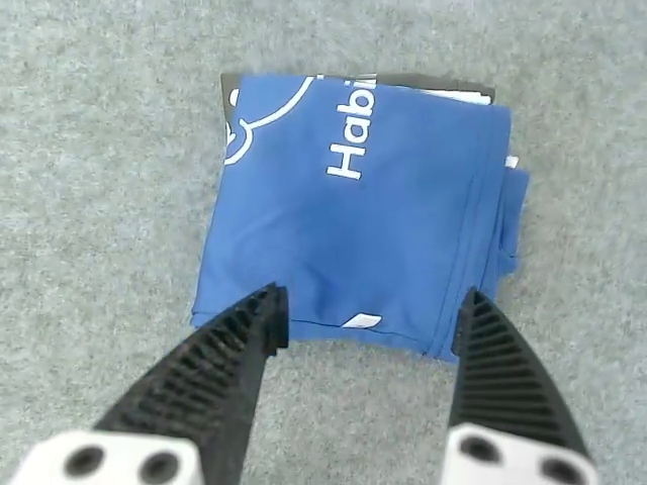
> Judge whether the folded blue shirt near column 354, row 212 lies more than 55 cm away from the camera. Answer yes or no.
no
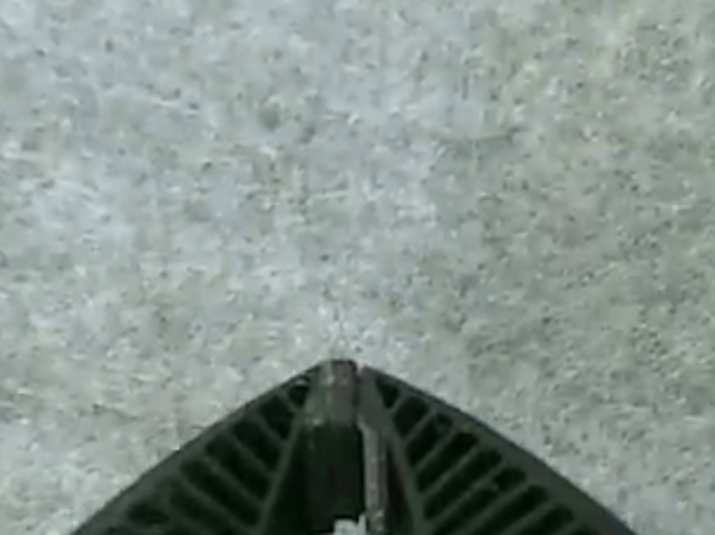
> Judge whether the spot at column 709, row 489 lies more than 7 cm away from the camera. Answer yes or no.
yes
